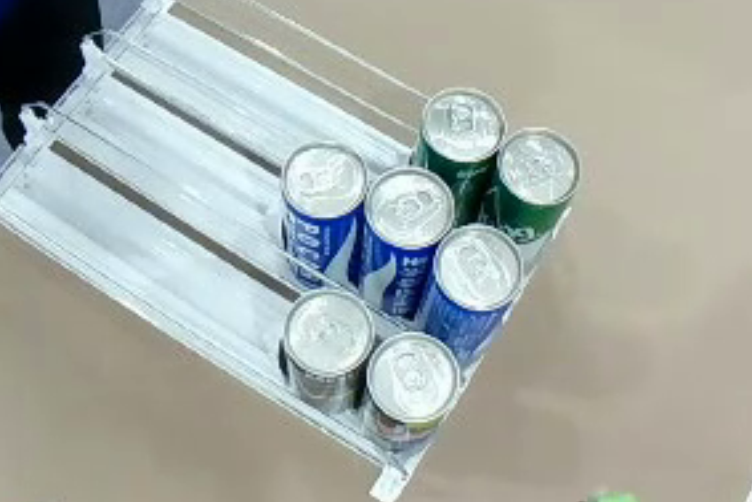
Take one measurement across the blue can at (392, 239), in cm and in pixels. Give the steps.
Actual size ≈ 4.1 cm
Endpoints: (365, 232), (435, 250)
Apparent size = sqrt((435 - 365)^2 + (250 - 232)^2) = 72 px
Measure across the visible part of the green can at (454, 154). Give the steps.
Actual size ≈ 4.6 cm
Endpoints: (419, 144), (493, 165)
Apparent size = sqrt((493 - 419)^2 + (165 - 144)^2) = 77 px
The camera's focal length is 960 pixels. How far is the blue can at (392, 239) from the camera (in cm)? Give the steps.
Depth = focal length * actual size / apparent size = 960 * 4.1 / 72 = 54.7 cm
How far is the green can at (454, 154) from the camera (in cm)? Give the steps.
Depth = focal length * actual size / apparent size = 960 * 4.6 / 77 = 57.4 cm
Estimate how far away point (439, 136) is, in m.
0.568
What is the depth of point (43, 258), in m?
0.683
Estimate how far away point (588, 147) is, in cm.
72.6
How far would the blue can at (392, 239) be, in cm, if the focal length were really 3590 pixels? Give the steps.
Depth = focal length * actual size / apparent size = 3590 * 4.1 / 72 = 204.4 cm
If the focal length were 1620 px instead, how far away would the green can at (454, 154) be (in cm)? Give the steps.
Depth = focal length * actual size / apparent size = 1620 * 4.6 / 77 = 96.8 cm
